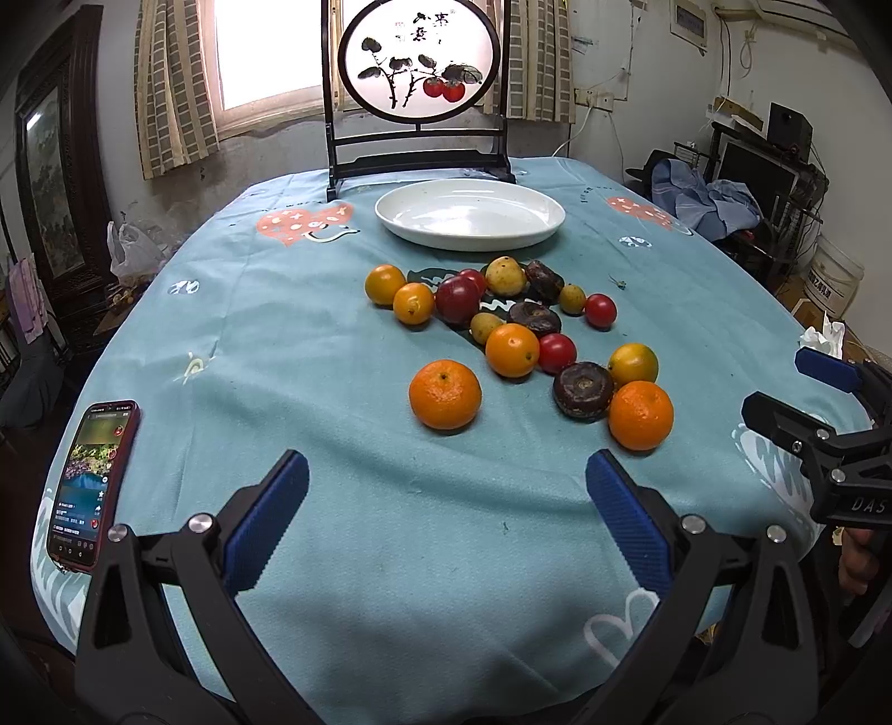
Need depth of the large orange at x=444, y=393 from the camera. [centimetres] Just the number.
19.9
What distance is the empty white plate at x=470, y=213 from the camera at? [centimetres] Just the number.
47.2
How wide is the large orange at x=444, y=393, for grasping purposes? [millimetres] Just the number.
44
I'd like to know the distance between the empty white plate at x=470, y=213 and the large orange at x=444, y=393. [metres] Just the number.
0.357
